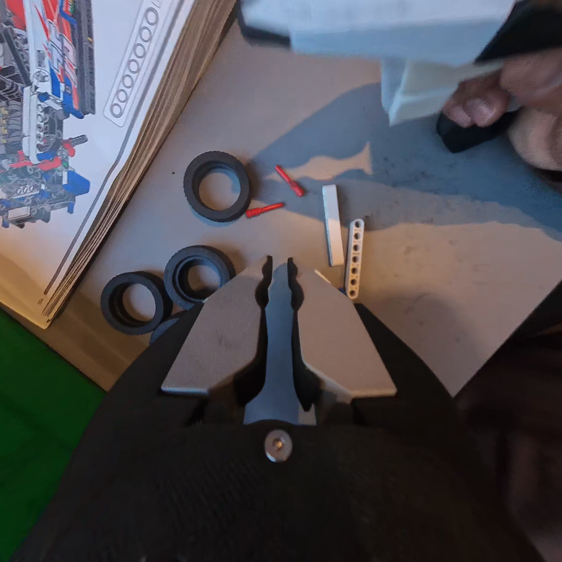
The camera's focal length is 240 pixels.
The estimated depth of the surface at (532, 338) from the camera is 27.4 cm.
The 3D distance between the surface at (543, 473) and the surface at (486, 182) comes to 23.5 cm.
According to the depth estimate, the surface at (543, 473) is 19.0 cm from the camera.
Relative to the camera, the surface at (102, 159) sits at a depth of 14.1 cm.
